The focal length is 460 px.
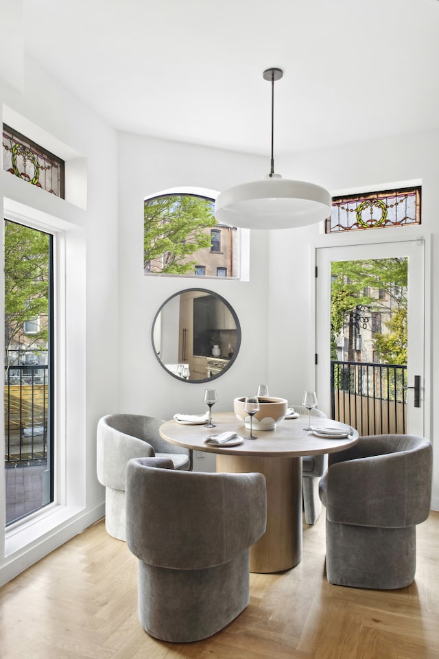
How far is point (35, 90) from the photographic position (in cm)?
278

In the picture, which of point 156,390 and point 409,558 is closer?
point 409,558

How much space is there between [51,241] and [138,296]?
2.77 ft

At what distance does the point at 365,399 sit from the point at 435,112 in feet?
7.55

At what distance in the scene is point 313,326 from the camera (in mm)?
4152

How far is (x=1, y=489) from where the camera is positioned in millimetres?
2457

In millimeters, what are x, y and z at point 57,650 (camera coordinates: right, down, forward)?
(-689, 1361, 1964)

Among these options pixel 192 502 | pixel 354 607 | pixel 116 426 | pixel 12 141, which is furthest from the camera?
pixel 116 426

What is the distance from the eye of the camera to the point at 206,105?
3342mm

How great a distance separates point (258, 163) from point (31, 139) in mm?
2039

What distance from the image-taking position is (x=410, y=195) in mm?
3918

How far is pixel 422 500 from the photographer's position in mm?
2422

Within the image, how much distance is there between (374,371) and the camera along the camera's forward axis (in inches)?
155

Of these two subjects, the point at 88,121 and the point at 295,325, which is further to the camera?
the point at 295,325

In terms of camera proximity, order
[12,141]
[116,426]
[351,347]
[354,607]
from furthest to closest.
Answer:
[351,347] → [116,426] → [12,141] → [354,607]

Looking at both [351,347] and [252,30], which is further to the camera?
[351,347]

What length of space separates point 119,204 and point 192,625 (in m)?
3.01

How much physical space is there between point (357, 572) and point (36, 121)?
10.4 feet

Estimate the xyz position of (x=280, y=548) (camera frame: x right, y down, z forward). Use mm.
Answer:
(351, 1267, 2674)

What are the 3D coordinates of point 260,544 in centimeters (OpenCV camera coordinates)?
(24, 124, 267)

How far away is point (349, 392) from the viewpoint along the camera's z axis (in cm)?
404

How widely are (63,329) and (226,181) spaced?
1.97 metres

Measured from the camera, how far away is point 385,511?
2.38 metres
